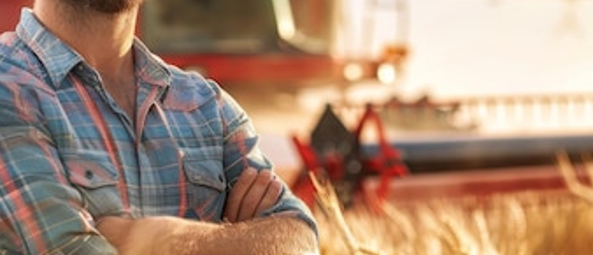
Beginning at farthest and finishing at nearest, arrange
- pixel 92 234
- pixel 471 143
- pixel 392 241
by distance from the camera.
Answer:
pixel 471 143, pixel 392 241, pixel 92 234

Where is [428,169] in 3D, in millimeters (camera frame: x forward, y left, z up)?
(4221, -484, -154)

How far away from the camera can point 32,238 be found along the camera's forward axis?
1.35 meters

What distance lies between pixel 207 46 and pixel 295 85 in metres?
0.76

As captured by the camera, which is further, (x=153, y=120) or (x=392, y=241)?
(x=392, y=241)

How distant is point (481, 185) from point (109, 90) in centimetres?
316

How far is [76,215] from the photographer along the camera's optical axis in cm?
135

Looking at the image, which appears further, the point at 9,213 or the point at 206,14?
the point at 206,14

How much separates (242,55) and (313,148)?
5.76ft

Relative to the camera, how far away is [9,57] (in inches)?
58.7

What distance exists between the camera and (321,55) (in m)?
6.15

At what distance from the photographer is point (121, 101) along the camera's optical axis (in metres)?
1.55

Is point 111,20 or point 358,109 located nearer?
point 111,20

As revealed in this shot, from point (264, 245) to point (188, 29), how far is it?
413 cm

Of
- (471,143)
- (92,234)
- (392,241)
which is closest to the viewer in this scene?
(92,234)

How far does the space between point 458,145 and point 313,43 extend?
81.7 inches

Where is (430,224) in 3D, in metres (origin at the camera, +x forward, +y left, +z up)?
(2.55, -0.30, -0.21)

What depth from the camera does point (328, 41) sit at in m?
6.35

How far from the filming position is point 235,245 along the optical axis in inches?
55.7

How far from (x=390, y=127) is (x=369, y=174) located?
313 cm

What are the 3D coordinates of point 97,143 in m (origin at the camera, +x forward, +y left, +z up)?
(1.46, 0.25, -0.02)

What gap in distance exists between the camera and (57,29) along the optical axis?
1.52 meters

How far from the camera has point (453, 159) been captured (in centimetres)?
427
